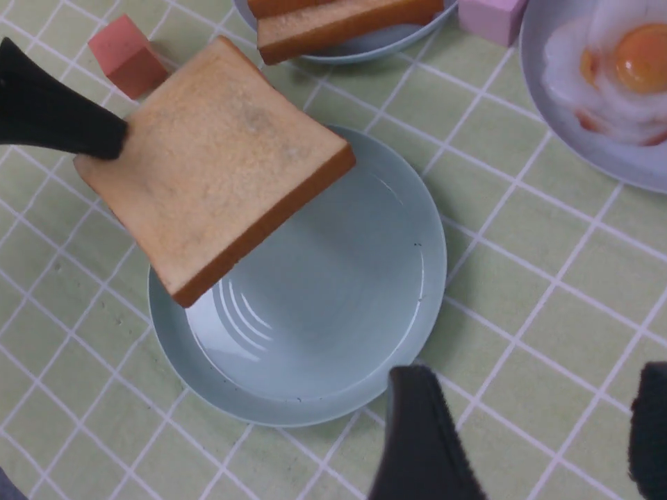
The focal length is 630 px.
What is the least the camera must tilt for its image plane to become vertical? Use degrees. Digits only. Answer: 69
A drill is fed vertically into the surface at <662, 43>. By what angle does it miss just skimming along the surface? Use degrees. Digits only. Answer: 83
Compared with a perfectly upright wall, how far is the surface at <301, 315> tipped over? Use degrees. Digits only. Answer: 90
